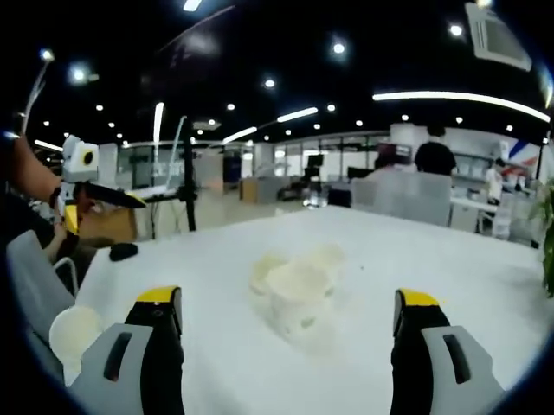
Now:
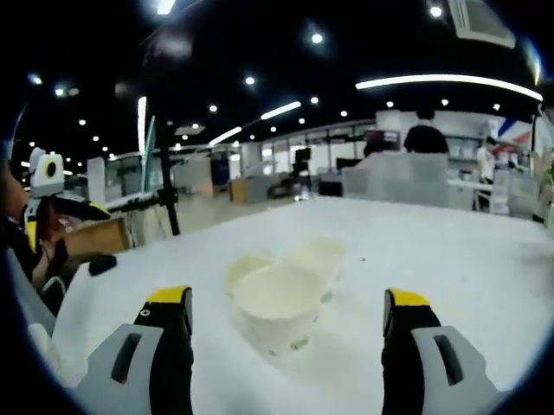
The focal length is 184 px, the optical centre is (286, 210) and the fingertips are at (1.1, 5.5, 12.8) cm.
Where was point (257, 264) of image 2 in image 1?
[276, 262]
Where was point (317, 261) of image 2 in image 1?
[324, 264]
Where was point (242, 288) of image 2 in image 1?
[273, 279]
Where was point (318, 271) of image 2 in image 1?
[326, 271]
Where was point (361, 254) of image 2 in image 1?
[363, 262]
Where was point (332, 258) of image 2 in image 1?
[335, 261]
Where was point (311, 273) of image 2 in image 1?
[320, 272]
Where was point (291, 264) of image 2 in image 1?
[305, 264]
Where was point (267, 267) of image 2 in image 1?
[286, 265]
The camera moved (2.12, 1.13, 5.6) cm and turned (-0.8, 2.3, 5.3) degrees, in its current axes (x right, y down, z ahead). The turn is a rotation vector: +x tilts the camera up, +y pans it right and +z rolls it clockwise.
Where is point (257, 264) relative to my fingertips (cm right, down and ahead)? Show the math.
Same point in image 1: (276, 262)
Lens distortion: too large to triangulate
Estimated depth ≈ 22.4 cm
Right of the camera ≈ -3.6 cm
Down from the camera ≈ 6.8 cm
Offset = (right, down, depth) - fingertips = (-3.6, 6.8, 22.4) - (1.1, 5.5, 12.8) = (-4.7, 1.3, 9.6) cm
Would closing now pinch that exact spot? no
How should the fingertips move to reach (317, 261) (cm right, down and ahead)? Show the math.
Same point in image 1: (324, 264)
Lens distortion: small
Without the rotation = (324, 264) rotated by (0.8, -2.3, -5.3) degrees = (321, 257)
Shift in x = 321 - 317 = 4 px, too small to triangulate
Estimated depth ≈ 18.0 cm
Right of the camera ≈ 3.2 cm
Down from the camera ≈ 5.2 cm
Offset = (right, down, depth) - fingertips = (3.2, 5.2, 18.0) - (1.1, 5.5, 12.8) = (2.1, -0.3, 5.2) cm
Would closing now pinch that exact spot? no
